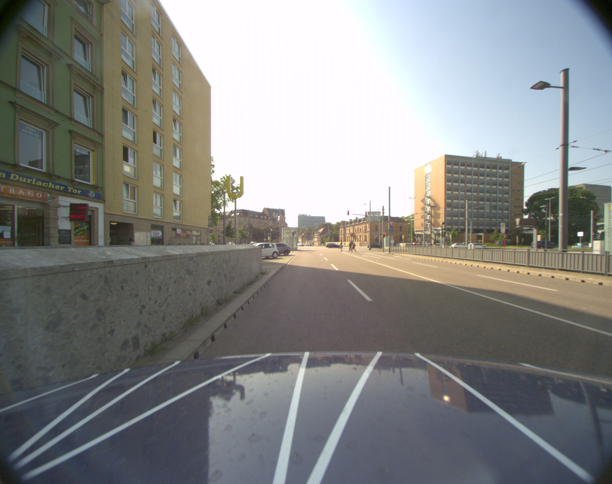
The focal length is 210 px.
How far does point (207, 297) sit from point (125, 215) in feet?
52.1

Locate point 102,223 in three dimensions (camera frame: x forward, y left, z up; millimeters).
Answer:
(13913, 13234, 1363)

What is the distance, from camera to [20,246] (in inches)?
438

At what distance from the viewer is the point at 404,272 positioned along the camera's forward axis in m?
10.8

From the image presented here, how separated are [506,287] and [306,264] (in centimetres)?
1069

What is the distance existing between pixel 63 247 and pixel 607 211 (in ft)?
117

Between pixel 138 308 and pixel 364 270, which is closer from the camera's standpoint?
pixel 138 308

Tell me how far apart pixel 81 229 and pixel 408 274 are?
18.7 meters

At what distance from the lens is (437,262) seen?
17.1 metres

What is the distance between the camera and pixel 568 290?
7.17 metres

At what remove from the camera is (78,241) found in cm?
1276

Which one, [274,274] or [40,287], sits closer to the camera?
[40,287]

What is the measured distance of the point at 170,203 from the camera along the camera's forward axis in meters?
20.6

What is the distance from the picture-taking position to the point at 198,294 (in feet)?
13.4

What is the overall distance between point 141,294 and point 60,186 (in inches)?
579

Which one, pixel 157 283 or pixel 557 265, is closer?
pixel 157 283

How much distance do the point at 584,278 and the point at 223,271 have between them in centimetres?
1353

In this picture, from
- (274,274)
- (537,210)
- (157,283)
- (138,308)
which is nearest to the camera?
(138,308)

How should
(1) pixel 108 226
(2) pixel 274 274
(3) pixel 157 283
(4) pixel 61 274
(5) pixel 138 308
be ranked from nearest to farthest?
(4) pixel 61 274 → (5) pixel 138 308 → (3) pixel 157 283 → (2) pixel 274 274 → (1) pixel 108 226

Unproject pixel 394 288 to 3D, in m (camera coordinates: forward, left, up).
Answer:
(7.47, -3.02, -1.53)

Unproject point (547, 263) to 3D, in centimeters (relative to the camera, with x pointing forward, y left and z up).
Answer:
(1002, -1122, -89)

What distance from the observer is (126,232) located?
1666 centimetres

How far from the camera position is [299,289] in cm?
751
